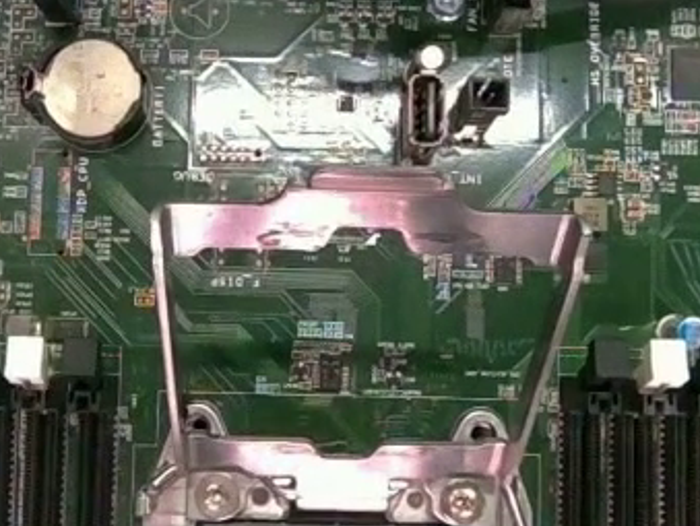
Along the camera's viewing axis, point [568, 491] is 6.4 inches out.
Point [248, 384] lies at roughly 6.4 inches from the camera.
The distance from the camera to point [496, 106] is 6.6 inches.
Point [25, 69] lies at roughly 6.5 inches from the camera.
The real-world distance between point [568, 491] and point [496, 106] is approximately 3.1 inches.
